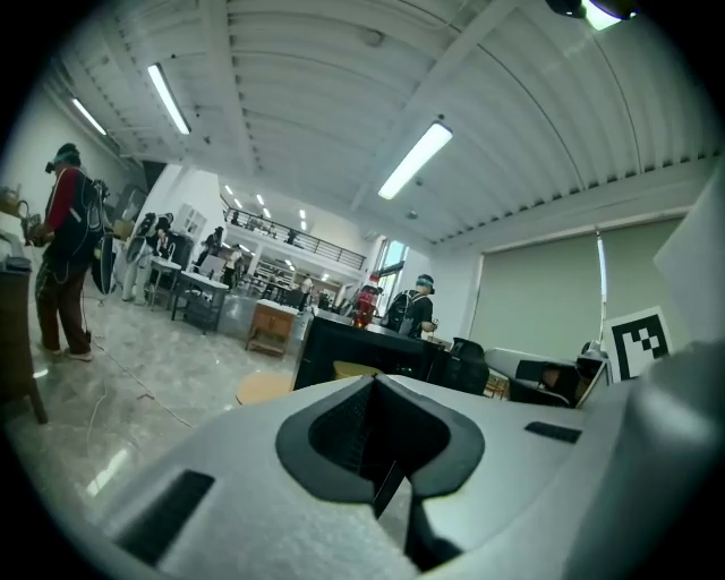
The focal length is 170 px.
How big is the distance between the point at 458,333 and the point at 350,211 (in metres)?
2.70

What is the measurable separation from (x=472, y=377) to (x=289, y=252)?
14.273ft

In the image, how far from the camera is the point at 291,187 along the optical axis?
101.31 inches

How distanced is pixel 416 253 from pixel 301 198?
2.64m

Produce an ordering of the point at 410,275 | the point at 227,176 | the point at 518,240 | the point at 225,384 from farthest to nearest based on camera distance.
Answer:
the point at 410,275, the point at 227,176, the point at 518,240, the point at 225,384

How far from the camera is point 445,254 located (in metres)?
3.02

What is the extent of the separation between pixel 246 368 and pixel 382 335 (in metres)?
2.08

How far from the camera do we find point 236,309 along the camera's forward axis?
2504 millimetres

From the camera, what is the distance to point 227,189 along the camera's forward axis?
355.6 centimetres

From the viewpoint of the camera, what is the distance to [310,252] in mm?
4156

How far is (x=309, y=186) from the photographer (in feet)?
8.68

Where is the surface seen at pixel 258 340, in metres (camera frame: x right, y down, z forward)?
(-1.503, 0.726, 2.119)

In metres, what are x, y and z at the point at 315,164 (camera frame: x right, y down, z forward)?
(-0.731, -1.791, 2.102)

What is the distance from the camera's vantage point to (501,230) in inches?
80.04

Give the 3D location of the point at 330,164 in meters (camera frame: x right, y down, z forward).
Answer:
(-0.502, -1.733, 2.061)

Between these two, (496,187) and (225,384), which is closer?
(225,384)

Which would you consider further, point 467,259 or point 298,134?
point 467,259

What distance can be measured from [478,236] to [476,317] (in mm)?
1295

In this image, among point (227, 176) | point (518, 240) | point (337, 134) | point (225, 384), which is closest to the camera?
point (225, 384)

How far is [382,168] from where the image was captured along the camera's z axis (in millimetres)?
1867

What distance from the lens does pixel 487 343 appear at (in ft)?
6.85

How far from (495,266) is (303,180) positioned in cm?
341.2

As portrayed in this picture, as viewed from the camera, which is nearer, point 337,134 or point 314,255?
point 337,134
